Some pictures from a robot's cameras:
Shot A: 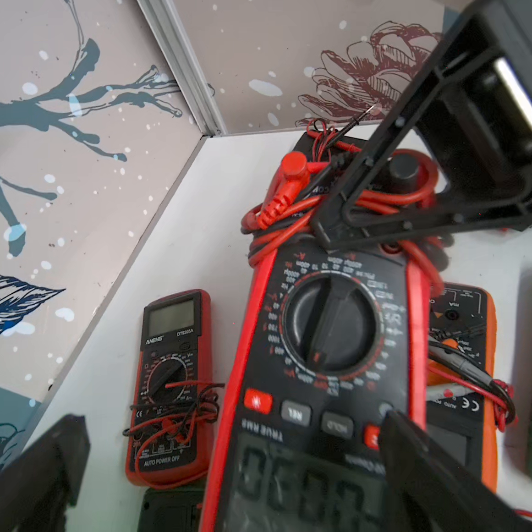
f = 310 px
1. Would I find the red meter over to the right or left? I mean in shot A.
Left
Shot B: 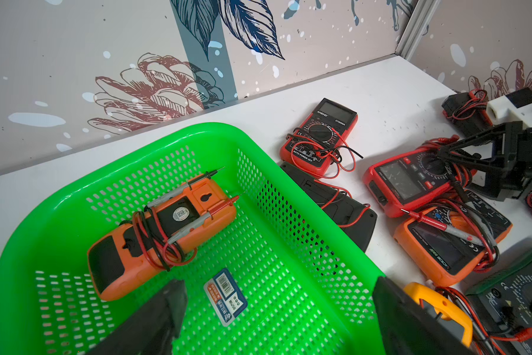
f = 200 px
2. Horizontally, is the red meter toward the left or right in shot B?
Right
